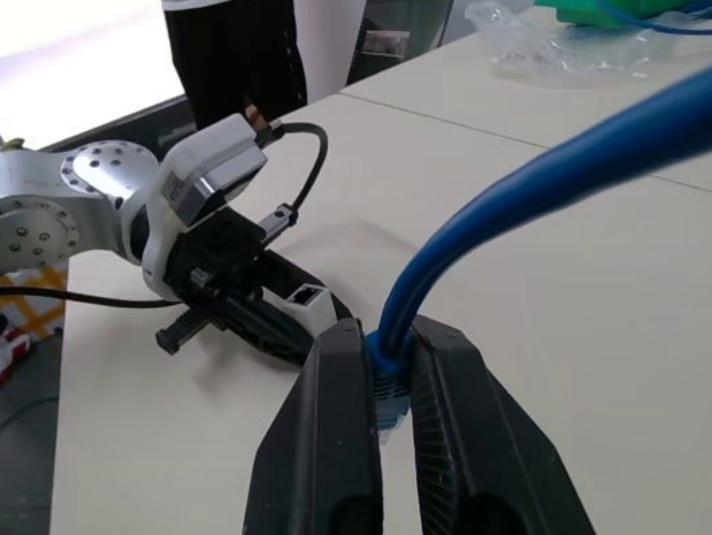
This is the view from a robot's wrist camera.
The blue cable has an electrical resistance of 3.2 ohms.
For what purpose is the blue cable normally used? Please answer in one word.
Networking
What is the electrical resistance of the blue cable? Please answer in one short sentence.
The blue cable has an electrical resistance of 3.2 ohms.
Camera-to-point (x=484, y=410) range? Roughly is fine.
7 cm
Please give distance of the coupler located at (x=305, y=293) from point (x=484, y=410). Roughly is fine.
21 cm
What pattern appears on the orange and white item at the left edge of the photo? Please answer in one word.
Checked
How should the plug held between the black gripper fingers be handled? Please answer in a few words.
Grip gently; avoid crushing it.
